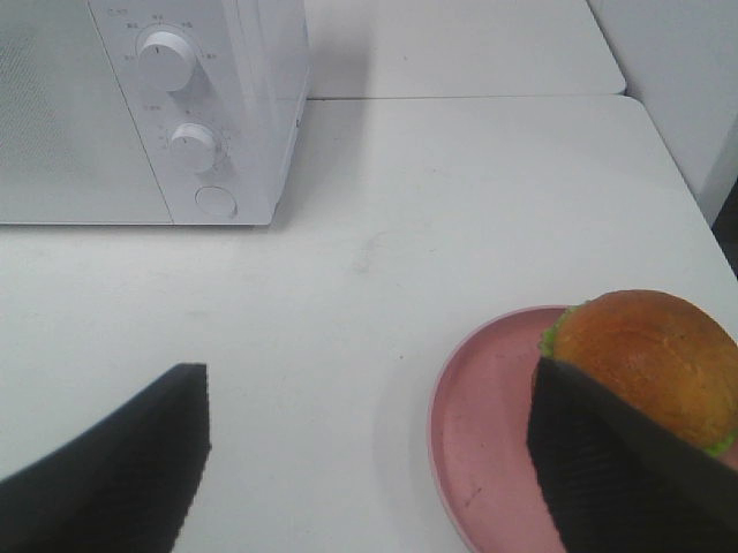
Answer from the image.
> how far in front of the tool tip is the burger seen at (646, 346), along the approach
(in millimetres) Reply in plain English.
182mm ahead.
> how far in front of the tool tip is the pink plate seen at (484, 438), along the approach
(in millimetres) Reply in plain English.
224mm ahead.
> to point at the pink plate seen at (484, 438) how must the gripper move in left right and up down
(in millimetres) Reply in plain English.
Shift 84mm to the right and 189mm down.
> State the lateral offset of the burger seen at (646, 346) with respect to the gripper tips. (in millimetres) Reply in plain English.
About 159mm to the right, I think.
